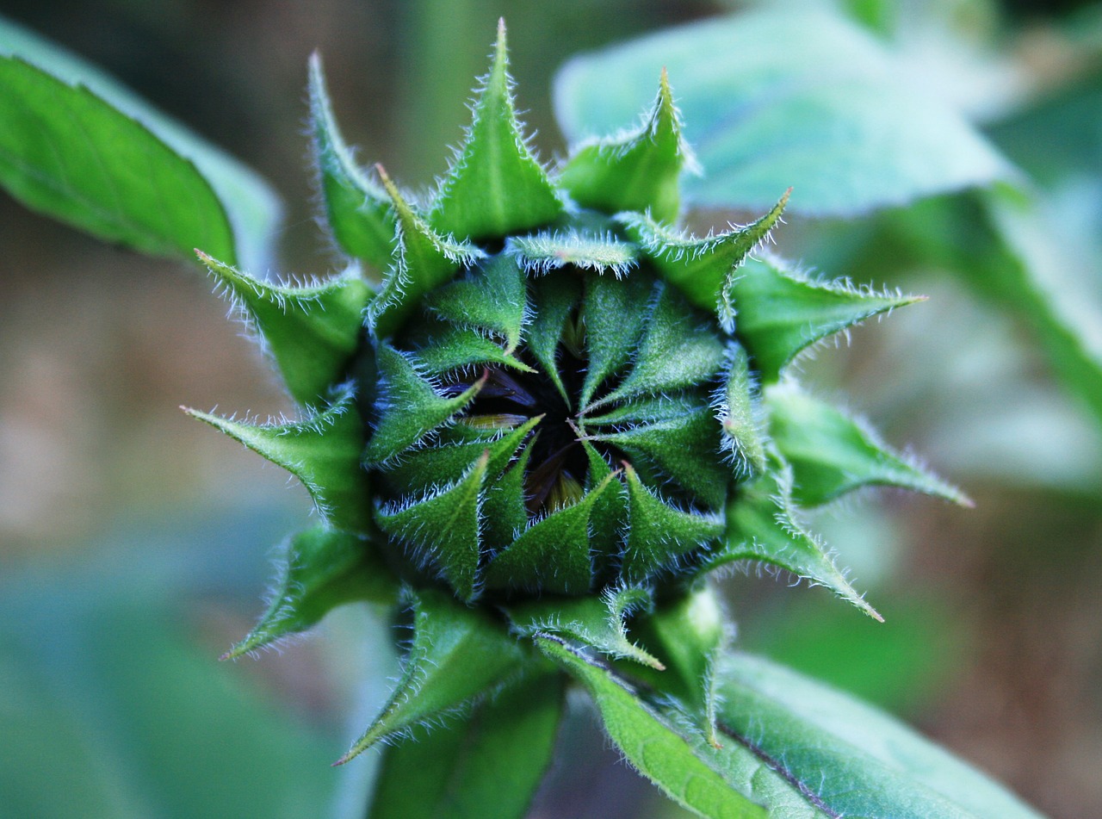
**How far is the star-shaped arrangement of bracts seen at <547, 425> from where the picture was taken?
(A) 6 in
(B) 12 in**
A

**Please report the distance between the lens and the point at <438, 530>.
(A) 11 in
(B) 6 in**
B

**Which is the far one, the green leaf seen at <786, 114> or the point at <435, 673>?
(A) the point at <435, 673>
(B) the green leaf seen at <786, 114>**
B

